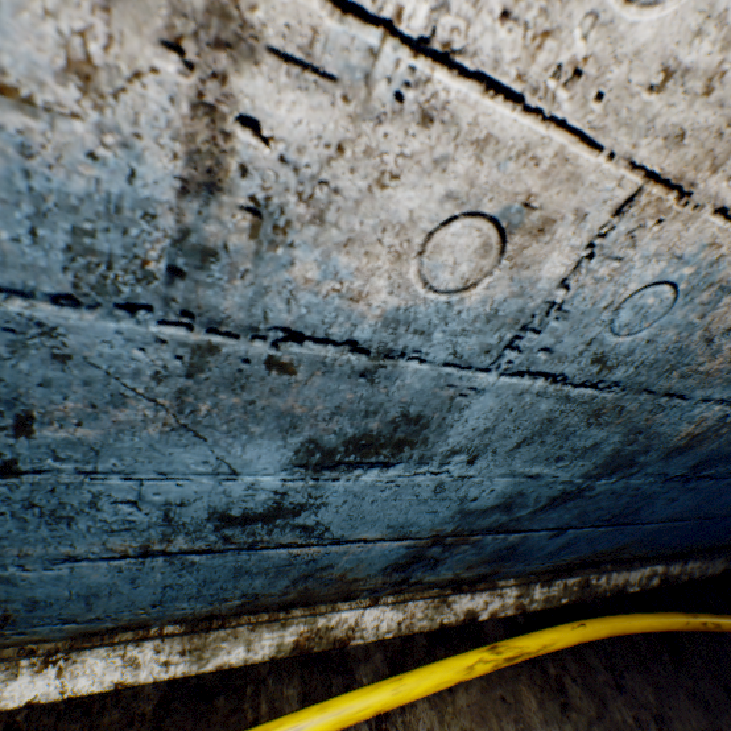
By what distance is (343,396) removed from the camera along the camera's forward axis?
0.66 metres

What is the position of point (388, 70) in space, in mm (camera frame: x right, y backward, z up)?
(20, -353, 253)

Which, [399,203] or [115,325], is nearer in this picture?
[399,203]

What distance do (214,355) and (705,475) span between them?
63.0 inches

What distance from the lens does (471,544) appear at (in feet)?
4.32

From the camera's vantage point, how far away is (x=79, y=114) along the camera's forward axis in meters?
0.33

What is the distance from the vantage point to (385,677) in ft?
4.75

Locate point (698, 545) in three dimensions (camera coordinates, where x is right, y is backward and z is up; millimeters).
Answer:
(1744, -2216, -940)

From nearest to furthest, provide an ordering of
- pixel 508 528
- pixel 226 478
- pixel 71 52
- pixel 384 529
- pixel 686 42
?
pixel 71 52
pixel 686 42
pixel 226 478
pixel 384 529
pixel 508 528

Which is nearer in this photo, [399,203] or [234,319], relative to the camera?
[399,203]

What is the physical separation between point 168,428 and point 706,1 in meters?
0.77

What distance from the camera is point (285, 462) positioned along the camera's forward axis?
0.75 meters

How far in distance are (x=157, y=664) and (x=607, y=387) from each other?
137 cm

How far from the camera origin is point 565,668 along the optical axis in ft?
5.77

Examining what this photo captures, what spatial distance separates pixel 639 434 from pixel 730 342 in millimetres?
305

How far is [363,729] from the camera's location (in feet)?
4.44

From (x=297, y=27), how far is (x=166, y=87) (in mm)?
113

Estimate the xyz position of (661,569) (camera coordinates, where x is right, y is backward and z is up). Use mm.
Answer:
(1560, -2237, -1070)

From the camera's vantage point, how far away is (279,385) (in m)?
0.61

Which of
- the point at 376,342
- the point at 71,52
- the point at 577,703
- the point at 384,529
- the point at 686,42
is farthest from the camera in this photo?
the point at 577,703

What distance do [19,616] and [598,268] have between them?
1319mm

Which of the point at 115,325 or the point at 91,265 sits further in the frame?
the point at 115,325

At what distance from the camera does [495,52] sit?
1.18 ft
